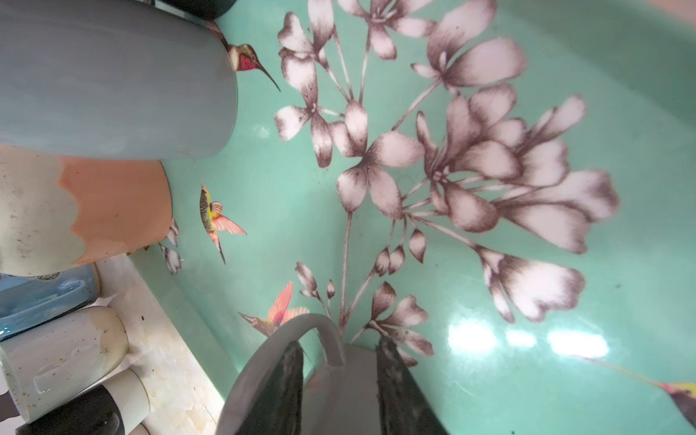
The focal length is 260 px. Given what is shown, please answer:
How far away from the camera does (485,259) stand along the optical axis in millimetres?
117

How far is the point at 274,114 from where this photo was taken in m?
0.149

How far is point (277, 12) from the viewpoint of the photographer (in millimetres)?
134

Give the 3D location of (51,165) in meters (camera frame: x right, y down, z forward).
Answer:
(-0.191, -0.031, 0.159)

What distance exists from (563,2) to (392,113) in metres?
0.064

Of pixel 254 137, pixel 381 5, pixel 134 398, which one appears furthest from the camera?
pixel 134 398

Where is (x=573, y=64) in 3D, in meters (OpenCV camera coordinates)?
(0.077, -0.049, 0.089)

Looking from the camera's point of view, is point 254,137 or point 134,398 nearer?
point 254,137

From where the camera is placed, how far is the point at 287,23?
0.435 feet

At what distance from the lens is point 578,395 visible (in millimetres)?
113

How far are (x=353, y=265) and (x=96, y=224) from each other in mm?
181

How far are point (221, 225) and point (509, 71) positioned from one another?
0.193 meters

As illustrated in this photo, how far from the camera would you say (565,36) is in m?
0.088

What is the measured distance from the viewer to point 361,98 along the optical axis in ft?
0.407

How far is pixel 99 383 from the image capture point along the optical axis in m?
0.339

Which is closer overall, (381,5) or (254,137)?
(381,5)

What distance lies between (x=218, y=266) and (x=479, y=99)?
20.5 centimetres

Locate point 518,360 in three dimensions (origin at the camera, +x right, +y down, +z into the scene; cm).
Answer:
(7.5, 5.8, 12.1)

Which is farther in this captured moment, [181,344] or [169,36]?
[181,344]

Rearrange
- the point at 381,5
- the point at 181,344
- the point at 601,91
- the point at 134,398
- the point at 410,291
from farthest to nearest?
the point at 134,398 > the point at 181,344 > the point at 410,291 > the point at 381,5 > the point at 601,91

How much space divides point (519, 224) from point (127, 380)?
19.03 inches

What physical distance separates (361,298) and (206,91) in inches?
5.59

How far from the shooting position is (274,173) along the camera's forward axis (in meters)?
0.159
